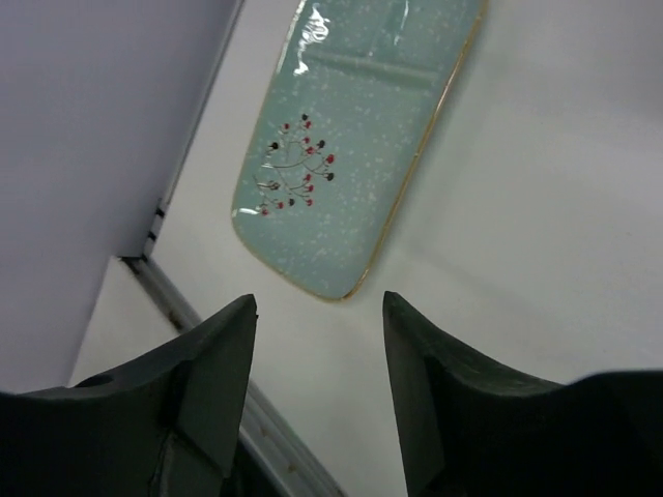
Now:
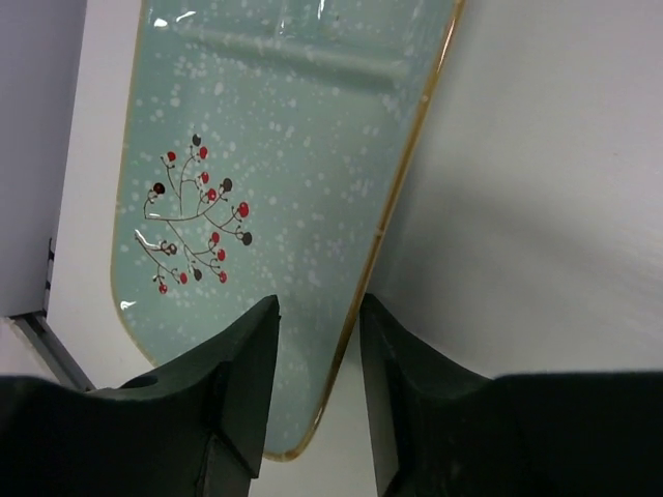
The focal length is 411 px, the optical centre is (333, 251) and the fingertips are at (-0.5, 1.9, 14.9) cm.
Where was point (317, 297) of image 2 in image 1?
[373, 207]
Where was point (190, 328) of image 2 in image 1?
[280, 237]
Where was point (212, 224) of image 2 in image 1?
[307, 169]
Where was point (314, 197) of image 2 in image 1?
[378, 148]
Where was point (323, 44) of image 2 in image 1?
[394, 62]
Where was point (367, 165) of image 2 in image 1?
[411, 128]
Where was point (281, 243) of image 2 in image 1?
[353, 177]
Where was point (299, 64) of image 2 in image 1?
[378, 73]
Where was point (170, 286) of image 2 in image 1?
[270, 210]
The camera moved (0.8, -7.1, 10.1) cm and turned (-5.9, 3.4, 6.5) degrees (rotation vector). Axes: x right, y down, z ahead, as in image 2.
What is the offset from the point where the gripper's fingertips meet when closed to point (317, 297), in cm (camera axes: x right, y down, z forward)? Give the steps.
In image 1: (373, 207)
Lens distortion: small
With the camera's turn undone = (373, 207) rotated by (5.9, -3.4, -6.5) degrees = (341, 161)
Parallax in y = 161 - 297 = -136 px
Pixels from centre = 161 - 251 = -90 px
Depth = (focal length · move down - pixels from centre · move ahead) / parallax = (411 · (-7.1) - (-90) · 10.1) / (-136) = (-2918.1 - (-909)) / (-136) = -2009.1 / (-136) = 14.8 cm
Right of the camera = (x - centre x) · depth / focal length = (317 - 333) · 14.8 / 411 = -0.6 cm
Down from the camera = (y - centre y) · depth / focal length = (297 - 251) · 14.8 / 411 = 1.7 cm
From the fingertips = (right, down, depth) - fingertips = (-0.6, 1.7, 14.8) - (-0.5, 1.9, 14.9) = (-0.1, -0.2, -0.1) cm
Would the fingertips close on that exact spot? yes
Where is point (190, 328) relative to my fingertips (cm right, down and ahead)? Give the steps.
In image 1: (280, 237)
Lens distortion: small
With the camera's turn undone = (280, 237) rotated by (5.9, -3.4, -6.5) degrees = (251, 202)
Parallax in y = 202 - 328 = -126 px
Pixels from centre = 202 - 251 = -49 px
Depth = (focal length · move down - pixels from centre · move ahead) / parallax = (411 · (-7.1) - (-49) · 10.1) / (-126) = (-2918.1 - (-494.9)) / (-126) = -2423.2 / (-126) = 19.2 cm
Right of the camera = (x - centre x) · depth / focal length = (190 - 333) · 19.2 / 411 = -6.7 cm
Down from the camera = (y - centre y) · depth / focal length = (328 - 251) · 19.2 / 411 = 3.6 cm
From the fingertips = (right, down, depth) - fingertips = (-6.7, 3.6, 19.2) - (-0.5, 1.9, 14.9) = (-6.2, 1.7, 4.3) cm
Would the fingertips close on that exact spot? no
